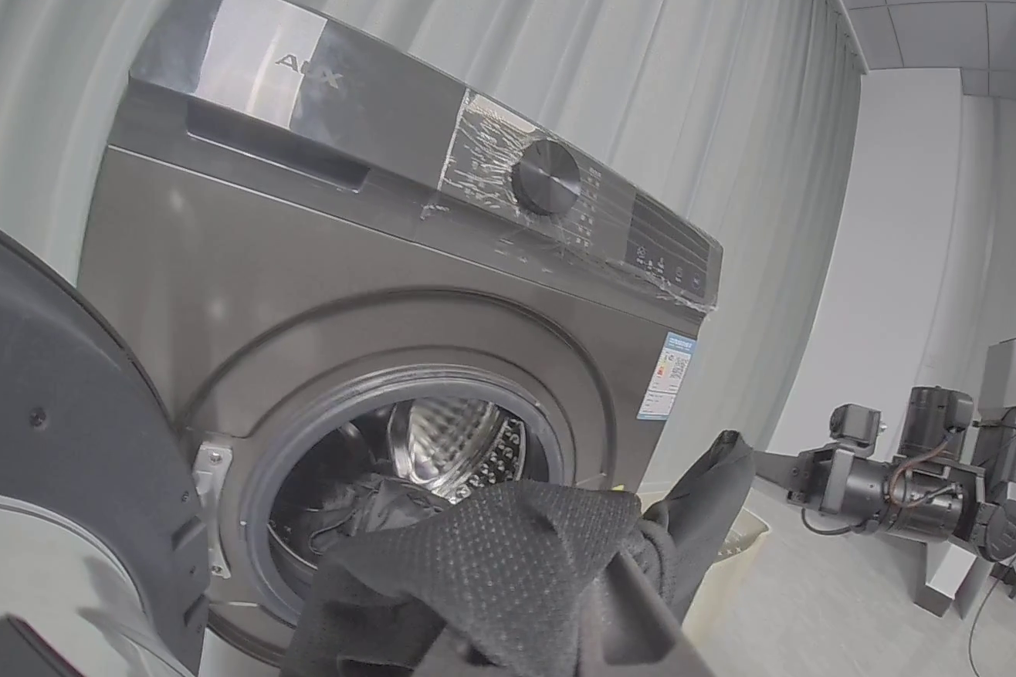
* **the dial breadth:** 5.9 cm
* **distance the dial seen at 545,176 to the machine seen at 364,279:** 15.6 cm
* **the machine seen at 364,279 camera depth:** 26.3 cm
